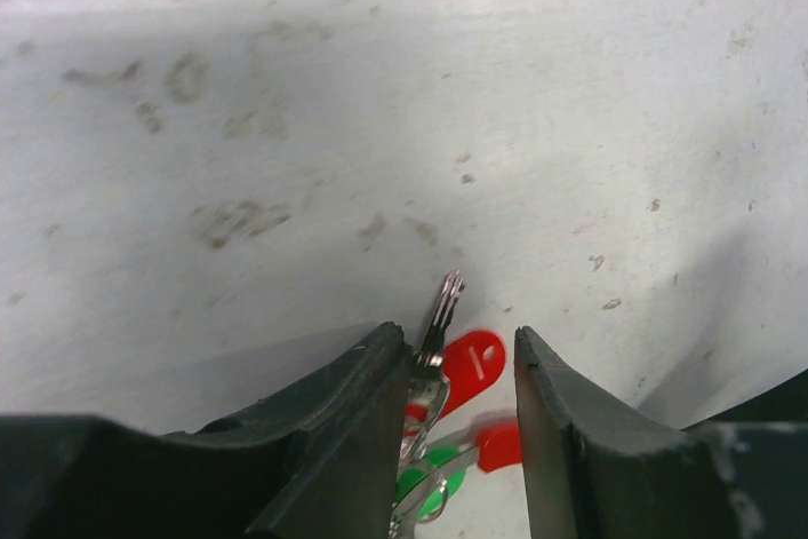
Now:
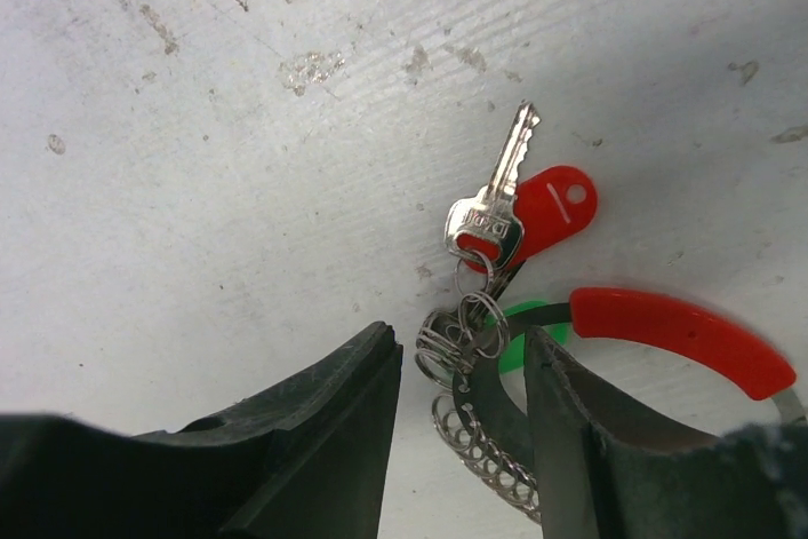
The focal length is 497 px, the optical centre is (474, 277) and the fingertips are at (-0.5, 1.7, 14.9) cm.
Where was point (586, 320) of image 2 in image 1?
[489, 463]
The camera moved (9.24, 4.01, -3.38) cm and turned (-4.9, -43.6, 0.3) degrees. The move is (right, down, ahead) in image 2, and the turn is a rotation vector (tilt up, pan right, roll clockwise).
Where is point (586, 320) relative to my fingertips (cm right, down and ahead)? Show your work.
Match in image 1: (489, 463)
Lens distortion: small
With the camera's turn undone = (489, 463) rotated by (4.9, 43.6, -0.3) degrees = (968, 478)
Shift in x = 968 - 586 = 382 px
Pixels from centre = 968 - 474 = 494 px
Depth = (focal length × move right - pixels from centre × move ahead) / shift = (497 × 9.24 - 494 × (-3.38)) / 382 = (4592.28 - (-1669.72)) / 382 = 6262 / 382 = 16.4 cm
Right of the camera = (x - centre x) × depth / focal length = (586 - 474) × 16.4 / 497 = 3.7 cm
Down from the camera = (y - centre y) × depth / focal length = (320 - 277) × 16.4 / 497 = 1.4 cm
Offset = (right, down, depth) - fingertips = (3.7, 1.4, 16.4) - (-0.5, 1.7, 14.9) = (4.2, -0.3, 1.5) cm
Between the fingers? maybe
